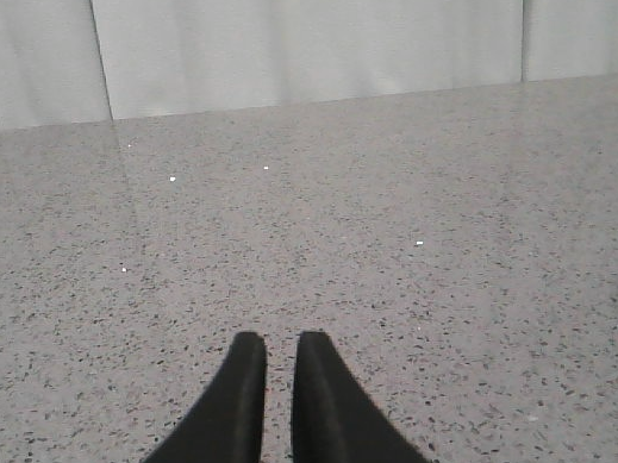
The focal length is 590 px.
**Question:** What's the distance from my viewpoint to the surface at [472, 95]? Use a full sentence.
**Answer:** The surface at [472, 95] lies at roughly 0.595 metres from the camera.

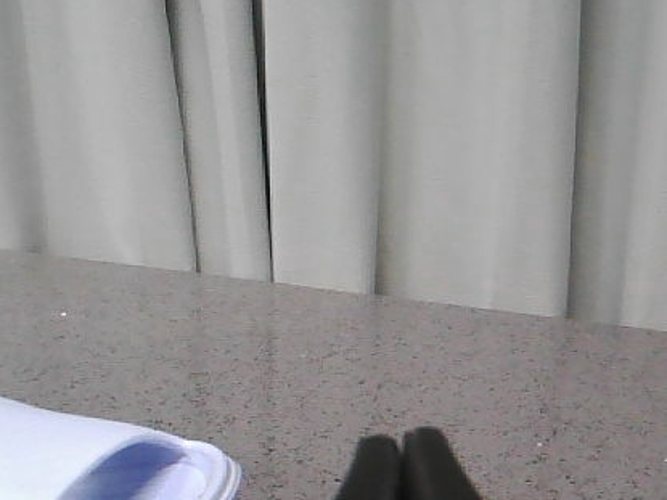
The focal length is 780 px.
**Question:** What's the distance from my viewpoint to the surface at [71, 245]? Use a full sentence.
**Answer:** The surface at [71, 245] lies at roughly 0.797 metres from the camera.

